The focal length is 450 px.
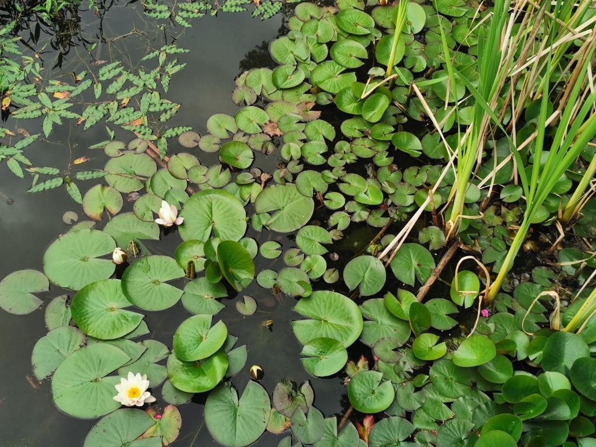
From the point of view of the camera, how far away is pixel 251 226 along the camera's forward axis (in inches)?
107

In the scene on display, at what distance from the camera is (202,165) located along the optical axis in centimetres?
295

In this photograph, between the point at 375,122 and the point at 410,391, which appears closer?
the point at 410,391

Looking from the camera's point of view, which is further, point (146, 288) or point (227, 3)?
point (227, 3)

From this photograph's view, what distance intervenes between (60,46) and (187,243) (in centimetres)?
218

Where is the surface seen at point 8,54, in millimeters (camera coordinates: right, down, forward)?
(-2215, -1293, 3462)

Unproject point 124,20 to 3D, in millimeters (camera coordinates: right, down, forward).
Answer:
(-1427, -1672, 3722)

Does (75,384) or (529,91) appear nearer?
(75,384)

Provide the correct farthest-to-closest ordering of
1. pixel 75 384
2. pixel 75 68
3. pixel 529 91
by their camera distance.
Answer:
1. pixel 75 68
2. pixel 529 91
3. pixel 75 384

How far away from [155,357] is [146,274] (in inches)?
18.0

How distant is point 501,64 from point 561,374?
1668mm

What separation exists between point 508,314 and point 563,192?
2.99 feet

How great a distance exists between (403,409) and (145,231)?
171 centimetres

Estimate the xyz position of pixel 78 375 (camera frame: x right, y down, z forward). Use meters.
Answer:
(-1.05, 0.73, 2.16)

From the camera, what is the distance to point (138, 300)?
7.83 feet

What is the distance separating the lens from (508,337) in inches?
90.3

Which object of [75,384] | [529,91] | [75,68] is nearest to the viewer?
[75,384]

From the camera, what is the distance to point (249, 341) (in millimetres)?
2350

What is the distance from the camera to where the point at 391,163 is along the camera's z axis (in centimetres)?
301

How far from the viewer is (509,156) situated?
8.63 feet

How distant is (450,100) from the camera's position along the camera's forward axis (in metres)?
3.21

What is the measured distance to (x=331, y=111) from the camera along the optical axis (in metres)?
3.25

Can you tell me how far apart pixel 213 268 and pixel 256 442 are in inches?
34.2
